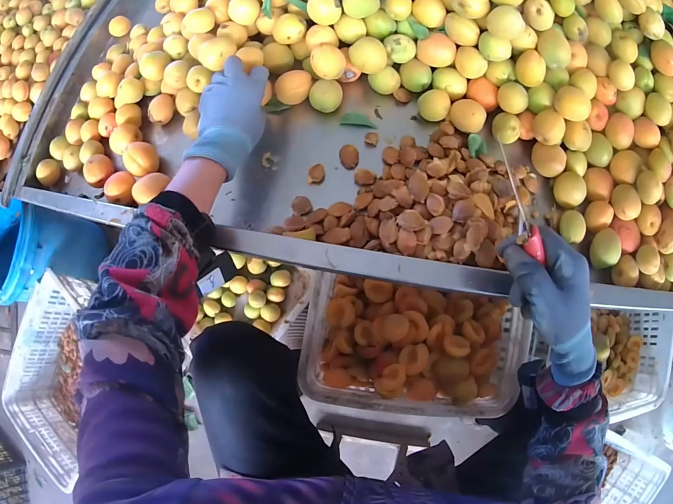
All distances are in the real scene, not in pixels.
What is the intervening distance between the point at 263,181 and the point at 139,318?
31.8cm

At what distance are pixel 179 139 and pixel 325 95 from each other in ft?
0.755

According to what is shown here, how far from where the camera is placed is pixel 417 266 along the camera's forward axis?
320 millimetres

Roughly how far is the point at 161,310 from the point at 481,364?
0.489m

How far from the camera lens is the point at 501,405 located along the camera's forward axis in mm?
458

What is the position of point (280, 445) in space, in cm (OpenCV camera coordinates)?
(-5.8, 22.7, 33.4)

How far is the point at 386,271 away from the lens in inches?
12.63

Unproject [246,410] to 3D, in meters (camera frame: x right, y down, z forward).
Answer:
(-0.092, 0.173, 0.319)

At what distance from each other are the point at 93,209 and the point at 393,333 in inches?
19.12

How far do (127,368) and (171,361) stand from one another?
0.065m

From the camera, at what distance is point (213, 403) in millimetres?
317

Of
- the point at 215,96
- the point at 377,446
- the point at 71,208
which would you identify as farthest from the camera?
the point at 377,446

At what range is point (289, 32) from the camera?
14.55 inches

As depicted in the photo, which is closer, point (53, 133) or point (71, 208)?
point (71, 208)

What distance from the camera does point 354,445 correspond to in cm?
68.5

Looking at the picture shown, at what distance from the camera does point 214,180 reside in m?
0.318

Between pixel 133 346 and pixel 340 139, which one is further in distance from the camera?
pixel 340 139

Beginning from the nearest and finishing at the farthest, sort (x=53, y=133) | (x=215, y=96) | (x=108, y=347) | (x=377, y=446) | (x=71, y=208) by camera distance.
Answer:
(x=108, y=347)
(x=215, y=96)
(x=71, y=208)
(x=53, y=133)
(x=377, y=446)

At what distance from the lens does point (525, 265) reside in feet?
0.780

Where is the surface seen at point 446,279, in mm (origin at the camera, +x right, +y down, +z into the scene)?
(110, 28, 318)

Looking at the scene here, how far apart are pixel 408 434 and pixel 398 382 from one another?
32.6cm

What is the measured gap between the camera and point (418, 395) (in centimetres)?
49.7
